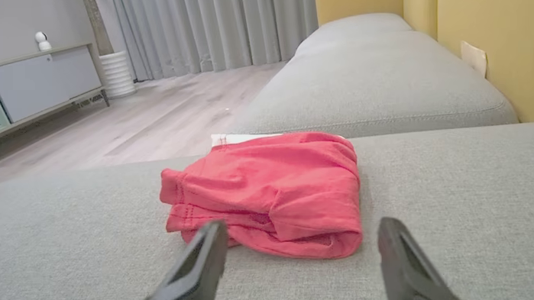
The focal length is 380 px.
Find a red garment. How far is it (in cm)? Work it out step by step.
Location: (273, 198)
Opposite edges: (160, 195), (359, 195)
Size in the image = 359 - 160 = 199 px
Actual size ≈ 15.2 cm
Depth = focal length × actual size / size in the image = 380 × 15.2 / 199 = 29.0 cm
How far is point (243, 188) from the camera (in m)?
0.300
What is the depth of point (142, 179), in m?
0.459
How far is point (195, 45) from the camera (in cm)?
386.1
